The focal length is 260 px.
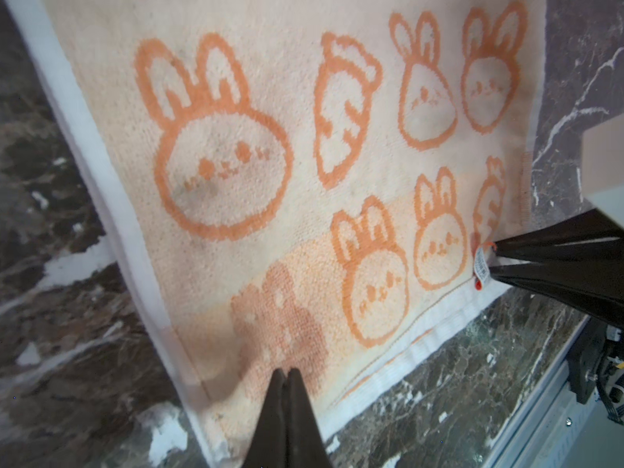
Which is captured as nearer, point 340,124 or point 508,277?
point 340,124

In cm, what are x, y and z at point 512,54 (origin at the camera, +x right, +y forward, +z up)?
(12.3, 17.7, 10.4)

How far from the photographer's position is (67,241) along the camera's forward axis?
0.246ft

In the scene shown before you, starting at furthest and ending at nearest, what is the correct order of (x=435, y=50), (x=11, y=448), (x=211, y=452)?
(x=435, y=50) → (x=211, y=452) → (x=11, y=448)

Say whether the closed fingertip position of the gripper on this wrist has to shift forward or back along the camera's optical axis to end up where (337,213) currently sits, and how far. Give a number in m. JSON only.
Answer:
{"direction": "forward", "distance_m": 0.030}

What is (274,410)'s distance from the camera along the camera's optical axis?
0.237ft

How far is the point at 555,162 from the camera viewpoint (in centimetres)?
26.1

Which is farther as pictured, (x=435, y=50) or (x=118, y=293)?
(x=435, y=50)

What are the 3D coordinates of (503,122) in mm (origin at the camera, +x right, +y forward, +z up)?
(125, 189, 69)

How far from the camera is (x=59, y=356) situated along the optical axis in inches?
3.01

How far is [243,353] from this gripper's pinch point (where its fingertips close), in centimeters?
2.3

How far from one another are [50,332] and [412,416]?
20.1cm

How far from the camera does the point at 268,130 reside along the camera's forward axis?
0.332 feet

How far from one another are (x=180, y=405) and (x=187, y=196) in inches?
3.03

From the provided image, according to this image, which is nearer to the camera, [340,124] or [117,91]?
[117,91]

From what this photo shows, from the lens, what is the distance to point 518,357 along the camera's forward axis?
25.9 centimetres

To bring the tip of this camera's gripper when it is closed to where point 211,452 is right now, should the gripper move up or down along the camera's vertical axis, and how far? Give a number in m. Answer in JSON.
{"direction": "down", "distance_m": 0.034}

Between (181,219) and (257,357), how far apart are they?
0.205ft

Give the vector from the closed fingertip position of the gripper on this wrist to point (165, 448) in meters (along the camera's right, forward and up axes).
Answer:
(-0.046, 0.003, -0.028)

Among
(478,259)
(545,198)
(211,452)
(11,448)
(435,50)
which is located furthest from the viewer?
(545,198)

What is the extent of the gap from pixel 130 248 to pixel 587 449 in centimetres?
57.0

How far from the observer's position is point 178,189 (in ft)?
0.287

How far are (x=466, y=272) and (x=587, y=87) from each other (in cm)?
24.1

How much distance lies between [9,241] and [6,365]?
1.39 inches

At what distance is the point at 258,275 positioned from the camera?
107 mm

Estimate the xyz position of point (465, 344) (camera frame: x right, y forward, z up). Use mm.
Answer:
(112, 208, -77)

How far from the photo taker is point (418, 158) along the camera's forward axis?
14.8 cm
